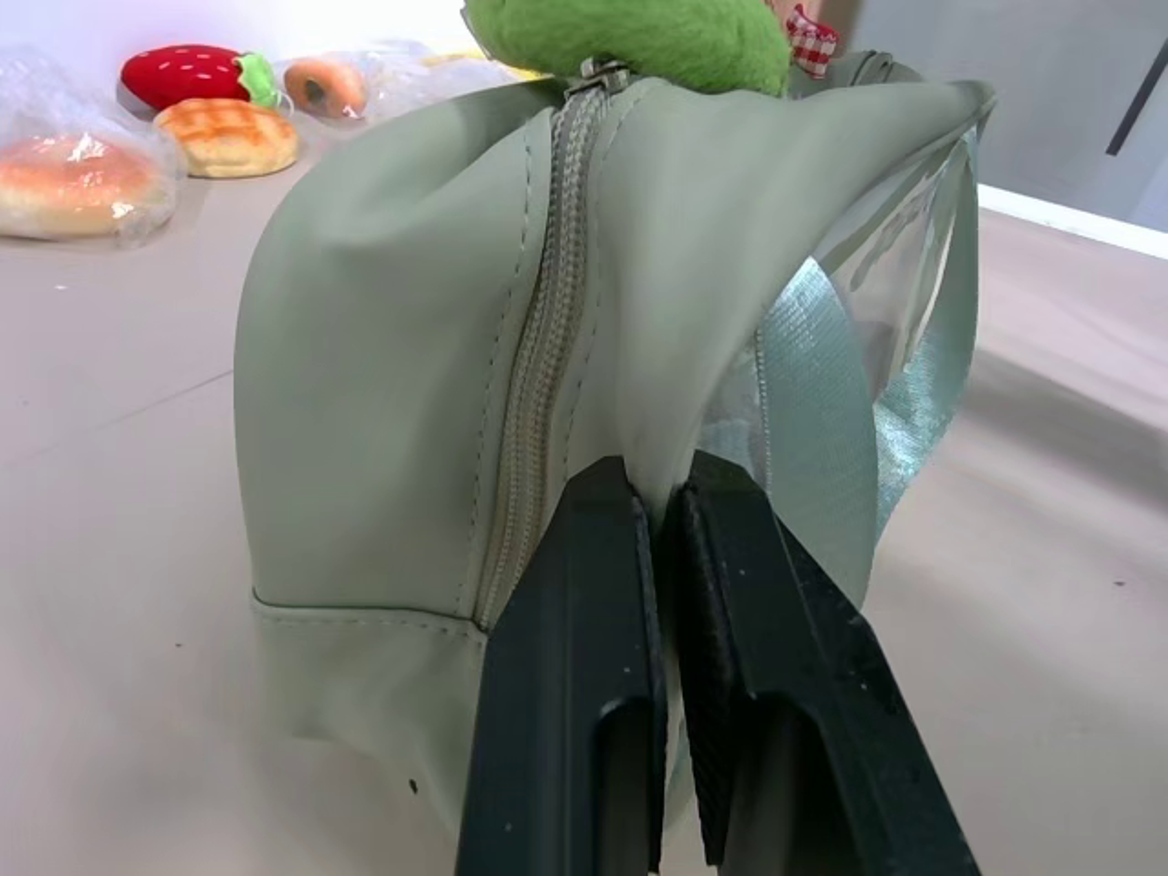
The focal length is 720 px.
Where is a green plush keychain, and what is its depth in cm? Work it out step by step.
Position in the image: (712, 46)
Endpoints: (475, 33), (789, 49)
Span in the image = √((789 − 475)² + (49 − 33)²) = 314 px
Real span ≈ 5.4 cm
Depth = focal length × real span / span in the image = 720 × 5.4 / 314 = 12.4 cm
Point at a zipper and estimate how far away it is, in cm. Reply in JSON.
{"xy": [553, 318], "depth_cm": 10.5}
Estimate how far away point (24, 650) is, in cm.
18.8
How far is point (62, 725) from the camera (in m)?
0.174
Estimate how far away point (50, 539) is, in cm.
21.7
